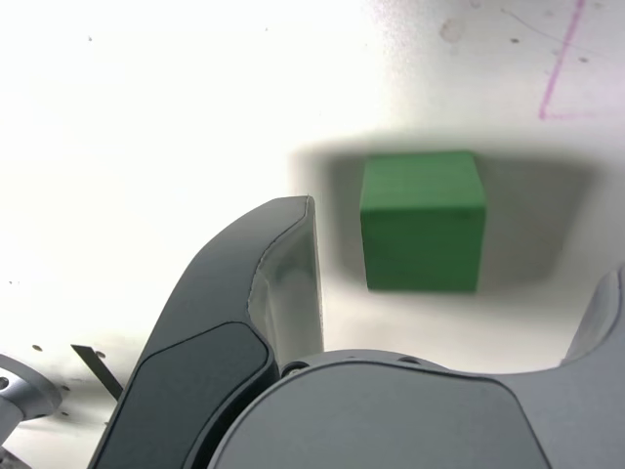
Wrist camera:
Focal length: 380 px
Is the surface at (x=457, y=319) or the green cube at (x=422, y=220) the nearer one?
green cube at (x=422, y=220)
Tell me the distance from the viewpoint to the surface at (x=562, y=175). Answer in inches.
5.8
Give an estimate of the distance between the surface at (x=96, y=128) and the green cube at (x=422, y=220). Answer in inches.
5.9
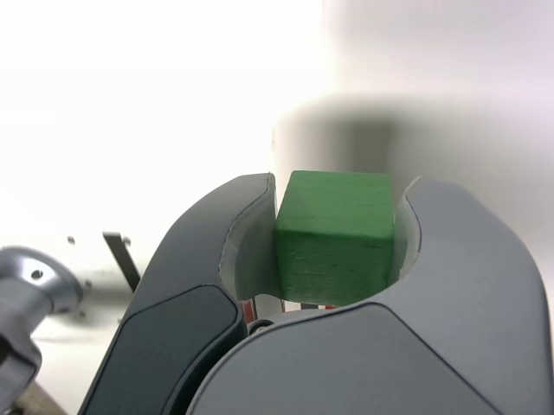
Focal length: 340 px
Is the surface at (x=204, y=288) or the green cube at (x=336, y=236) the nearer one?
surface at (x=204, y=288)
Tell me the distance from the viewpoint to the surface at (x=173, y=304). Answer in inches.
2.8
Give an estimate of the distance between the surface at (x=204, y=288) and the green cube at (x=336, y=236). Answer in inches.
1.9
